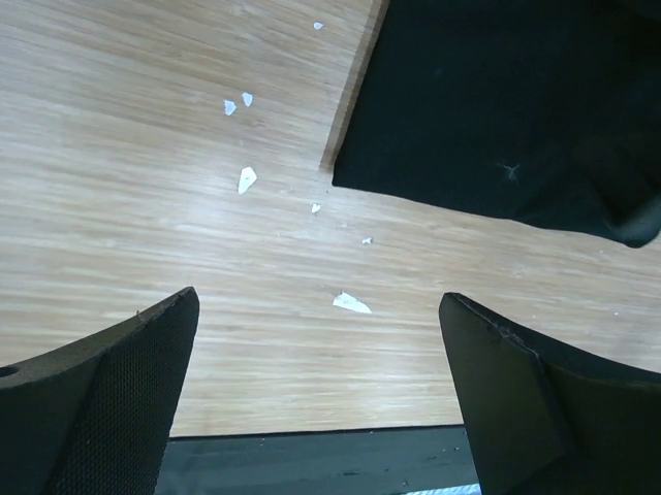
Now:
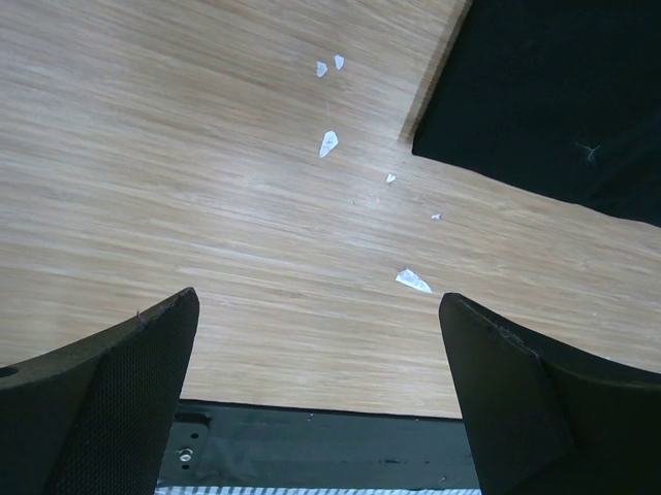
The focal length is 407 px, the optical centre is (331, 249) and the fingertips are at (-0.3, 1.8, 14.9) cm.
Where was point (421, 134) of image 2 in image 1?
[341, 164]
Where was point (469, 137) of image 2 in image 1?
[389, 164]
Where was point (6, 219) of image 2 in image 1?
out of view
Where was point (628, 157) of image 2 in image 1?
[548, 172]
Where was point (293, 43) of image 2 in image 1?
[196, 84]
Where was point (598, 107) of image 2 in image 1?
[513, 129]
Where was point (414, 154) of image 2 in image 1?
[336, 183]
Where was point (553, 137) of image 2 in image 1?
[473, 159]
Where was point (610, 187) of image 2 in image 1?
[535, 201]
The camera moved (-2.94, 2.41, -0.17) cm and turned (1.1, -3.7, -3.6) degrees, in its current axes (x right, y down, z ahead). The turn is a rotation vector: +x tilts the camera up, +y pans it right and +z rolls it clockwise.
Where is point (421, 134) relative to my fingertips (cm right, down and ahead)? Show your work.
Same point in image 1: (341, 164)
Lens distortion: small
Corrected for the turn = (341, 164) rotated by (-1.1, 3.7, 3.6) degrees = (372, 173)
Parallax in x = 372 - 421 = -49 px
Pixels from centre = 372 - 331 = 41 px
Depth = (focal length · move right - pixels from centre · move ahead) / parallax = (407 · (-2.94) - 41 · (-0.17)) / (-49) = (-1196.58 - (-6.97)) / (-49) = -1189.61 / (-49) = 24.3 cm
Right of the camera = (x - centre x) · depth / focal length = (421 - 331) · 24.3 / 407 = 5.4 cm
Down from the camera = (y - centre y) · depth / focal length = (134 - 249) · 24.3 / 407 = -6.9 cm
From the fingertips = (right, down, depth) - fingertips = (5.4, -6.9, 24.3) - (-0.3, 1.8, 14.9) = (5.7, -8.7, 9.4) cm
Between the fingers? no
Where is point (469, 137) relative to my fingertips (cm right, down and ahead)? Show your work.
Same point in image 1: (389, 164)
Lens distortion: small
Corrected for the turn = (389, 164) rotated by (-1.1, 3.7, 3.6) degrees = (421, 176)
Parallax in x = 421 - 469 = -48 px
Pixels from centre = 421 - 331 = 90 px
Depth = (focal length · move right - pixels from centre · move ahead) / parallax = (407 · (-2.94) - 90 · (-0.17)) / (-48) = (-1196.58 - (-15.3)) / (-48) = -1181.28 / (-48) = 24.6 cm
Right of the camera = (x - centre x) · depth / focal length = (469 - 331) · 24.6 / 407 = 8.3 cm
Down from the camera = (y - centre y) · depth / focal length = (137 - 249) · 24.6 / 407 = -6.8 cm
From the fingertips = (right, down, depth) - fingertips = (8.3, -6.8, 24.6) - (-0.3, 1.8, 14.9) = (8.6, -8.6, 9.7) cm
Between the fingers? no
